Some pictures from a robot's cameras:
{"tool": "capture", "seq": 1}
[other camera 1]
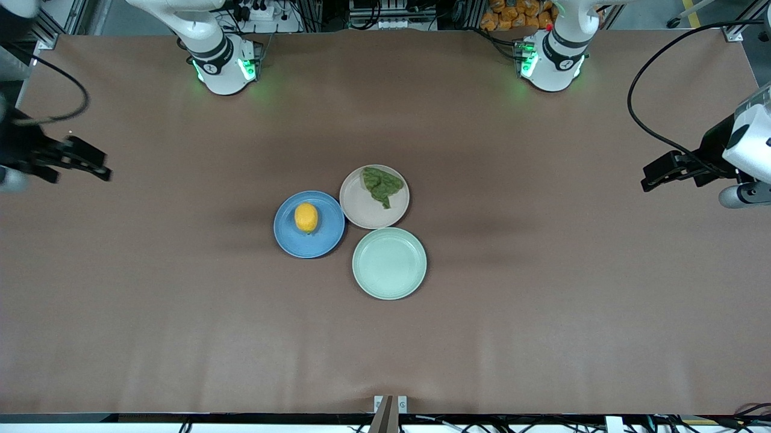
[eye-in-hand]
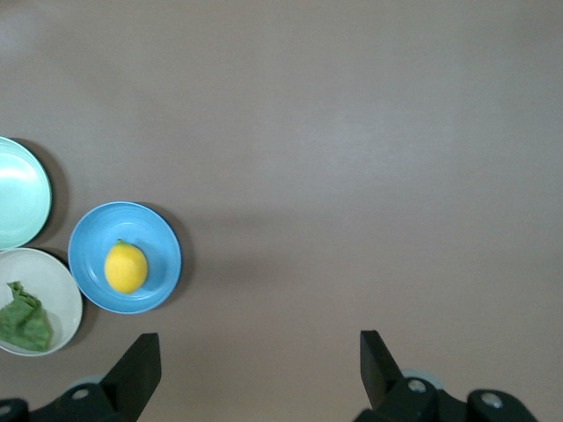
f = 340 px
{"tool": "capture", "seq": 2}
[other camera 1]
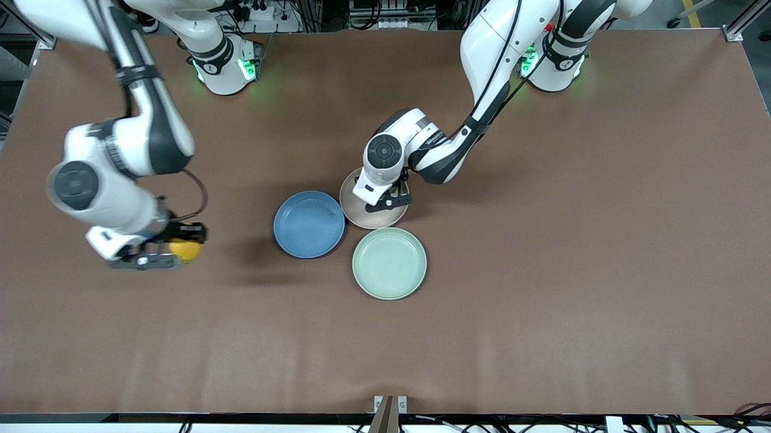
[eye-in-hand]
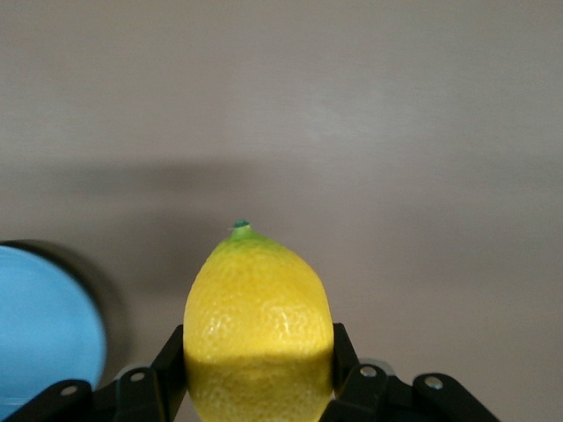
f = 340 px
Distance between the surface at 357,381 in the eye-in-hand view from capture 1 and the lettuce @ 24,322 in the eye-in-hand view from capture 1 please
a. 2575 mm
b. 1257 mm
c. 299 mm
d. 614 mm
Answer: d
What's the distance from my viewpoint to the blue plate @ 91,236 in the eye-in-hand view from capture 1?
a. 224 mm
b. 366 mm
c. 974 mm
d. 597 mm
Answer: d
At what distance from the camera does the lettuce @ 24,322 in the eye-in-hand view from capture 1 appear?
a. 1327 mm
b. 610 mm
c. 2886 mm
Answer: b
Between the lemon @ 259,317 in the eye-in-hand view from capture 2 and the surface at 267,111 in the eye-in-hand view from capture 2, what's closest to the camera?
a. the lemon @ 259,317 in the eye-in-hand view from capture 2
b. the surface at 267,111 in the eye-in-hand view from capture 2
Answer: a
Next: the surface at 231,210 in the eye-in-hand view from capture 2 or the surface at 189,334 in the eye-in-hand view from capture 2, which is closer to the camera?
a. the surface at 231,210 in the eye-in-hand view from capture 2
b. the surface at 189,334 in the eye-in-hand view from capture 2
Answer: b
